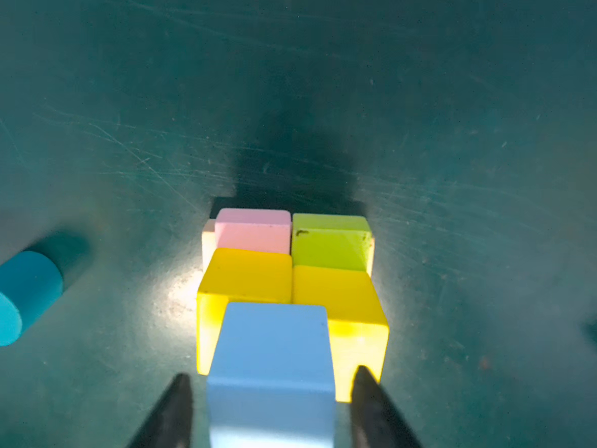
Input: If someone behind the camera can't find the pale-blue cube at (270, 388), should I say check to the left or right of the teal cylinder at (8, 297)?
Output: Right.
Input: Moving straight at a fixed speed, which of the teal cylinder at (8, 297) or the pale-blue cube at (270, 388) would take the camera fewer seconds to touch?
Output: The pale-blue cube.
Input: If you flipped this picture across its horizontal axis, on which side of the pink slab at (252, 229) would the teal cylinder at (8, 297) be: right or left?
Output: Left.
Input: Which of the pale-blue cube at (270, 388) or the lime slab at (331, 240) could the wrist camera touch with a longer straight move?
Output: The lime slab.
